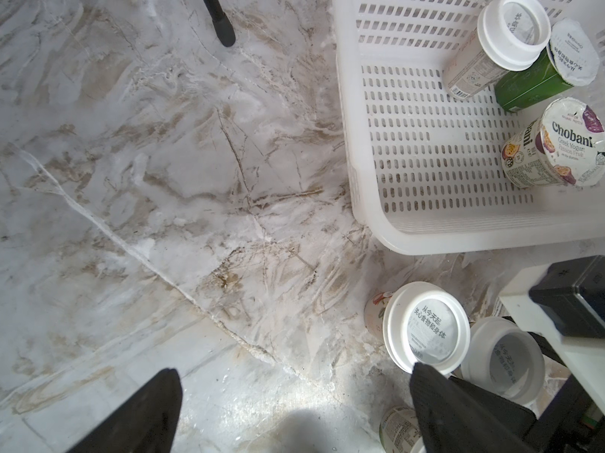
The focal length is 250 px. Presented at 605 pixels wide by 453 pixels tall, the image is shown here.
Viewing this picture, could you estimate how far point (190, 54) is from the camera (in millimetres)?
266

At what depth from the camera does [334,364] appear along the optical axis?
256mm

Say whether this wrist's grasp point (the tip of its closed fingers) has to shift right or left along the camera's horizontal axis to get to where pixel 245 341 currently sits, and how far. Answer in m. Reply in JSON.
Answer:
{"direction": "left", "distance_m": 0.053}

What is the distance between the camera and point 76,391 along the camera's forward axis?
0.207 metres

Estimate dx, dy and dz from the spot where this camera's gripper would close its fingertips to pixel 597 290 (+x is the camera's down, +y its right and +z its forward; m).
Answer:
(-0.023, 0.149, 0.035)

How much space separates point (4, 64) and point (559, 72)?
1.739 feet

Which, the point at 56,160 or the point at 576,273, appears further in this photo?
the point at 56,160

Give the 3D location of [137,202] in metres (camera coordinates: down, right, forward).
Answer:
(-0.021, -0.155, 0.237)

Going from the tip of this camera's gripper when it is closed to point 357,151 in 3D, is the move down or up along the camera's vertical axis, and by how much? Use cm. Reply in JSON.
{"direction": "up", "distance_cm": 10.2}

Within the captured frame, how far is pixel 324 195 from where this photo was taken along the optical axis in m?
0.278

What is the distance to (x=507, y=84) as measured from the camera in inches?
12.43

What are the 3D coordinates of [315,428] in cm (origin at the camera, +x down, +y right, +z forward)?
(18.6, 1.3, 24.4)

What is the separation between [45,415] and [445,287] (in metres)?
0.398

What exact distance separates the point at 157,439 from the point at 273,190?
212 mm

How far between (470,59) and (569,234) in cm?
18.9

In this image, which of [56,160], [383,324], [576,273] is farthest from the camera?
[56,160]

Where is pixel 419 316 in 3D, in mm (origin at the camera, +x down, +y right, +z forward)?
(68, 95, 206)

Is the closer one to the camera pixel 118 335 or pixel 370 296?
pixel 118 335

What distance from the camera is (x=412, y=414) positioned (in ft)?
0.804

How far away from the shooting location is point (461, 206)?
12.08 inches

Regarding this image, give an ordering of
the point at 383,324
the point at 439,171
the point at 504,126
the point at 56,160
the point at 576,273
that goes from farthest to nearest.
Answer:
the point at 504,126 > the point at 439,171 > the point at 56,160 > the point at 383,324 > the point at 576,273

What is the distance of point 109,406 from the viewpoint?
0.210m

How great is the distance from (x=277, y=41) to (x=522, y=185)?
1.077 ft

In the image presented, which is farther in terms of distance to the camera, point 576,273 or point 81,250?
point 81,250

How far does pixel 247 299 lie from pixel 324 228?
0.341ft

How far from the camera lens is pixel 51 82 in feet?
0.771

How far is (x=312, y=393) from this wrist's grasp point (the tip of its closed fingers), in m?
0.185
